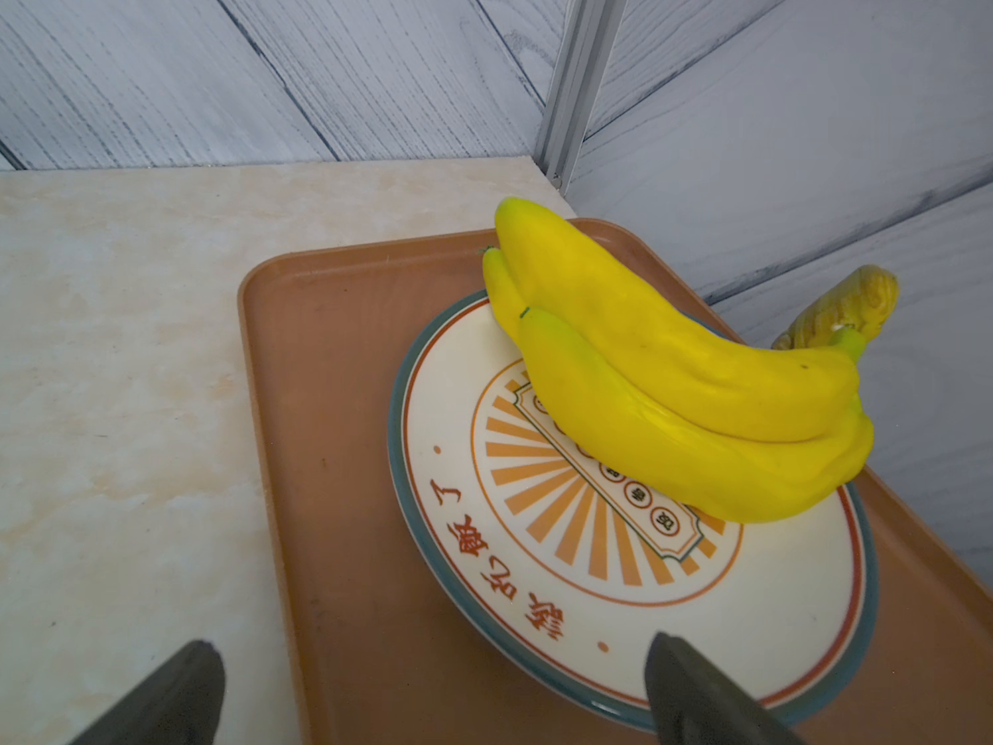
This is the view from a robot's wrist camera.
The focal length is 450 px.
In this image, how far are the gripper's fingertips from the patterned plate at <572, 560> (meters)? The fingertips are 0.086 meters from the patterned plate at <572, 560>.
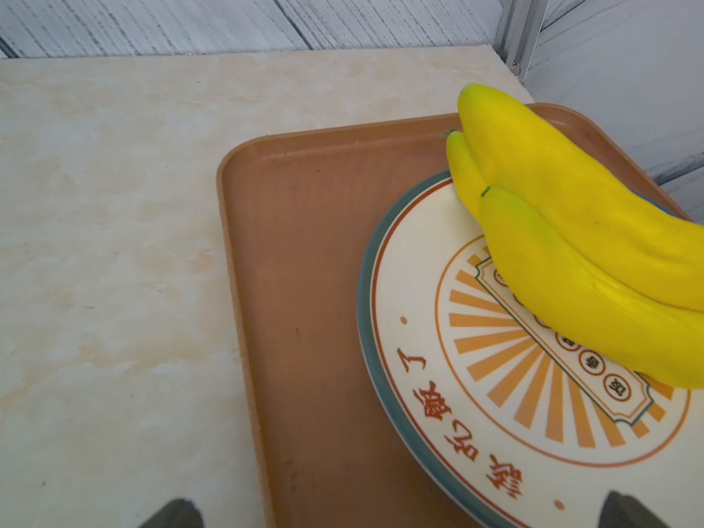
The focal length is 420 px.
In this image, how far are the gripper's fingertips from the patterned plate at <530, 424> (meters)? The fingertips are 0.086 meters from the patterned plate at <530, 424>.
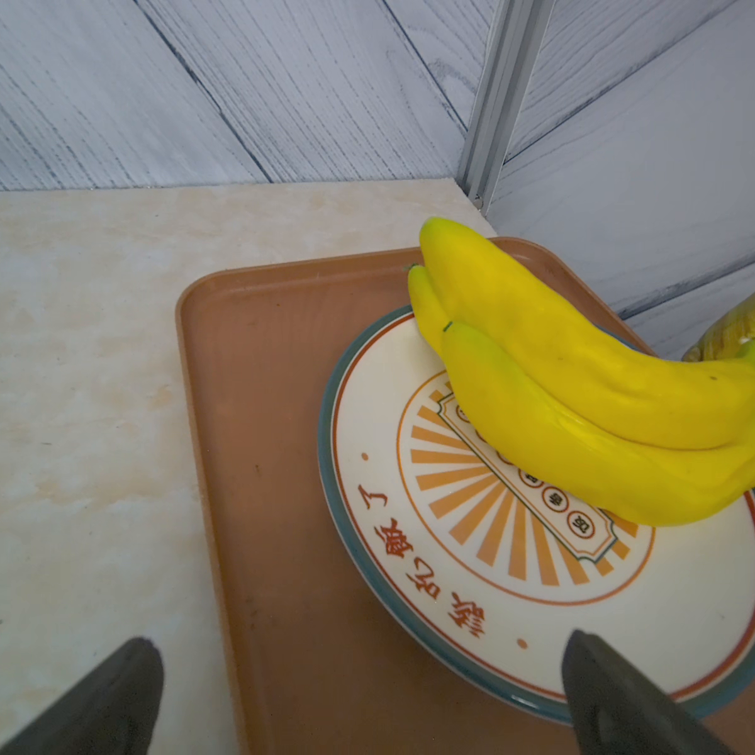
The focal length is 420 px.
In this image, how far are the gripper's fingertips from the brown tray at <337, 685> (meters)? The fingertips are 0.065 meters from the brown tray at <337, 685>.
